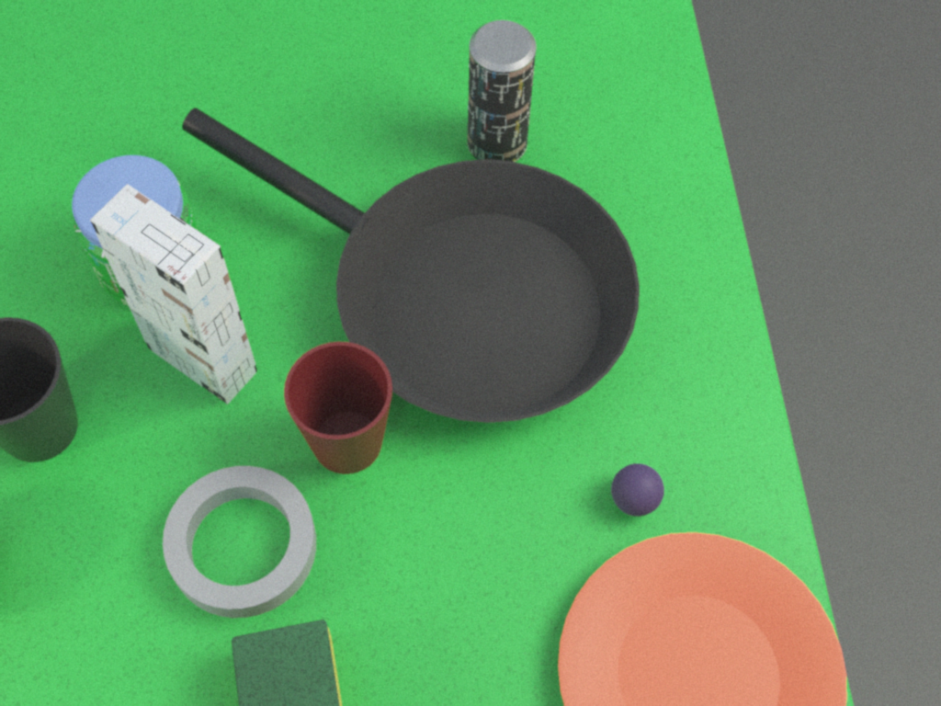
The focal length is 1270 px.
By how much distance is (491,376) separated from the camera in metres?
1.01

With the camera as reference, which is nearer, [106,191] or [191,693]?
[191,693]

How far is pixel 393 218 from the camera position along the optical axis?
41.46 inches

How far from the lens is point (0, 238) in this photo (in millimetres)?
1070

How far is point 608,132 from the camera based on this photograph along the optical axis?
3.707ft

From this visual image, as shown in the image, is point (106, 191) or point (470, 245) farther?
point (470, 245)

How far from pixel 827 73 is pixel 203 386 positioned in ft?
4.67

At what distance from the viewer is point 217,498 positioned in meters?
0.95

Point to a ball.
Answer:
[638, 489]

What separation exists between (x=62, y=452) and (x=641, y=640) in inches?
18.22

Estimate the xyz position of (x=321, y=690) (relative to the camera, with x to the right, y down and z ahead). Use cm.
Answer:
(-10.1, 22.9, 86.2)

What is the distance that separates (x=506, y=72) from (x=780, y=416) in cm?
34.7

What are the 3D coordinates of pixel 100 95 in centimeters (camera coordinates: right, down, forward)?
(-33.2, -23.1, 114.0)

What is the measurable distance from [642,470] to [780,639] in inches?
6.12

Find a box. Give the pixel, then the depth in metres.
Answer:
(176,291), 0.857 metres

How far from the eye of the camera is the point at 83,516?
959mm

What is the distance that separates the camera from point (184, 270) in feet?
2.75

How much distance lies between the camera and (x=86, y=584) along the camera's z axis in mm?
935

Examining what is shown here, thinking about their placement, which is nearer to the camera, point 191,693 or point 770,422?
point 191,693
